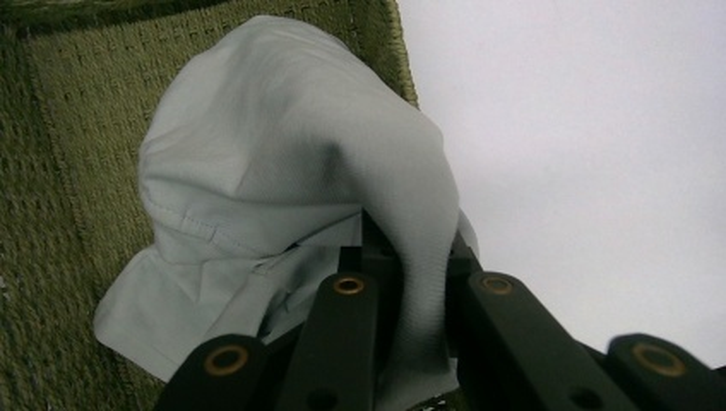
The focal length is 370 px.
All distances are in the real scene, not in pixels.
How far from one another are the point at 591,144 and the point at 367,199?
321mm

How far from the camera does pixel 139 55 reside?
0.284m

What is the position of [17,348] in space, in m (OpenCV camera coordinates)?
(-0.197, 0.082, 0.211)

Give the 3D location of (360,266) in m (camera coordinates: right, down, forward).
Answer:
(-0.001, 0.014, 0.088)

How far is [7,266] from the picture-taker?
0.714 ft

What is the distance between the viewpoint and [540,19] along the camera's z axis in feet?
1.054

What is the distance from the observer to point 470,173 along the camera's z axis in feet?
1.063

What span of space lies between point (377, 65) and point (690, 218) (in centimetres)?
33.0

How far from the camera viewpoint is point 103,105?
0.932 feet

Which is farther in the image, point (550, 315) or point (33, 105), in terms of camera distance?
point (33, 105)

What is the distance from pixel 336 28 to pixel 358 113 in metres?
0.235

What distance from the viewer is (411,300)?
3.31 inches

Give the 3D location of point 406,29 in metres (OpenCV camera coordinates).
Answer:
(0.036, -0.148, 0.311)

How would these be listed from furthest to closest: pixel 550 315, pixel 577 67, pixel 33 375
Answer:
1. pixel 577 67
2. pixel 33 375
3. pixel 550 315

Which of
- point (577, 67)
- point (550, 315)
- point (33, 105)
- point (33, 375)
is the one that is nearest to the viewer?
point (550, 315)

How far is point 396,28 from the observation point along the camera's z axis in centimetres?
20.2

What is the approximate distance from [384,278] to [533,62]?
1.025 feet

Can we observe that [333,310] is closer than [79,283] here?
Yes

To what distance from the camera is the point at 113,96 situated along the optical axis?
0.933 feet

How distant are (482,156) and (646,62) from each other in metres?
0.176

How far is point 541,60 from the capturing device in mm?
324

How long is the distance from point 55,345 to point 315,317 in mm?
266
